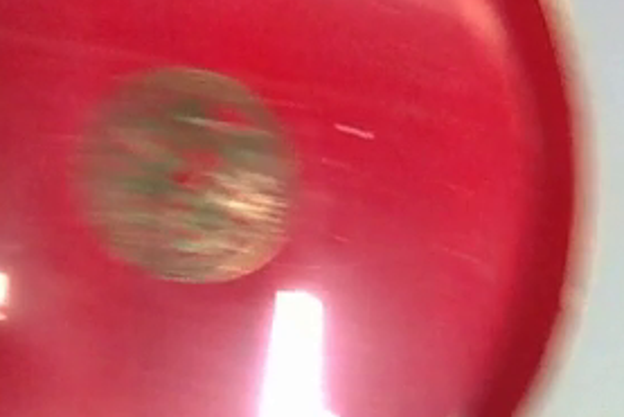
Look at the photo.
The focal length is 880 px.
Prompt: Does the round red plate located at (61, 118) come before or after the image centre in a right-to-left scan?
Response: after

Prompt: Would lifting the gold emblem straight up in the picture leave it on the left side of the image?
Response: yes

